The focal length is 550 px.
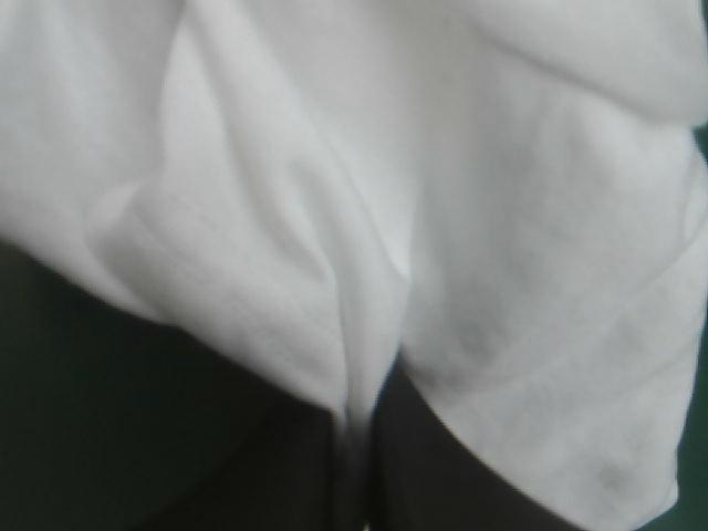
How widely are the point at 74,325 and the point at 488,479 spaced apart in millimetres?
75

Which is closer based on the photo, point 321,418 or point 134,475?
point 321,418

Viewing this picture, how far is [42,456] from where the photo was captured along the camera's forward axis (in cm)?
11.0

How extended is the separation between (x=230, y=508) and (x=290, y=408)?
0.027 m

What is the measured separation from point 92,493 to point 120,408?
0.023 meters

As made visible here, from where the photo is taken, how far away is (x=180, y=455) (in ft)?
0.377

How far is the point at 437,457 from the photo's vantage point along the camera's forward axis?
0.245ft

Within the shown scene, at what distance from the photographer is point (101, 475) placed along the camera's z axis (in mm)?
114

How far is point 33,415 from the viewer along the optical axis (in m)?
0.106

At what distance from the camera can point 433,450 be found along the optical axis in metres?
0.076

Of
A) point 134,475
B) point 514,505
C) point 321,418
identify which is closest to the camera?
point 514,505

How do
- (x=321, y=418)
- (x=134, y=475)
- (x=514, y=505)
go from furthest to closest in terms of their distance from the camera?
(x=134, y=475), (x=321, y=418), (x=514, y=505)

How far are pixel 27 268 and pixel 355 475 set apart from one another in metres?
0.067

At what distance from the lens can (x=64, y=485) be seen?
11.4cm

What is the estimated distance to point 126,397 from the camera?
0.108 metres

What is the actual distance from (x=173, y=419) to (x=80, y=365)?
0.021 metres

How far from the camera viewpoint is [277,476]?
7.0 centimetres

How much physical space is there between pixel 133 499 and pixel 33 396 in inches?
1.25

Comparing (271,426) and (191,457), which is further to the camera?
(191,457)

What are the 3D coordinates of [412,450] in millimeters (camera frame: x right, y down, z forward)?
(9, 30, 76)

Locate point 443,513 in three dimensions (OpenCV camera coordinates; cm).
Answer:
(1.0, 3.0, 6.1)

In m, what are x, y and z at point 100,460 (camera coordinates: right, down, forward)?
(-0.051, 0.045, 0.113)
